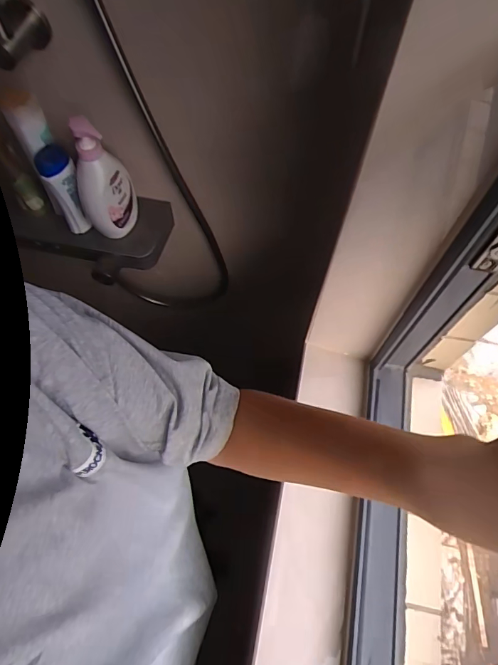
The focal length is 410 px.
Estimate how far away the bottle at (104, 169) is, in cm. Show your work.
Opposite edges: (80, 115), (122, 238)
True size ≈ 20.9 cm
Size in pixels = √((122 − 80)² + (238 − 115)²) = 130 px
Distance = focal length × true size ÷ size in pixels = 410 × 20.9 ÷ 130 = 65.9 cm
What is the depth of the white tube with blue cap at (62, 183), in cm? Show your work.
Opposite edges: (44, 145), (87, 231)
True size ≈ 16.2 cm
Size in pixels = √((87 − 44)² + (231 − 145)²) = 96 px
Distance = focal length × true size ÷ size in pixels = 410 × 16.2 ÷ 96 = 69.2 cm
